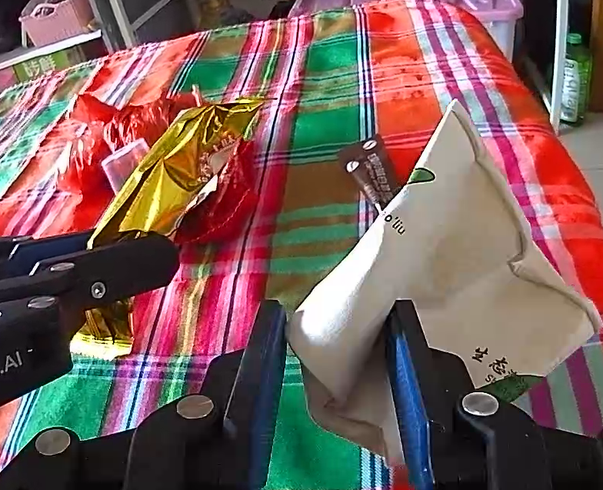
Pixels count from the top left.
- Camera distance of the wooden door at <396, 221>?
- wooden door not found
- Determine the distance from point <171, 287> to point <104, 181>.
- 110 millimetres
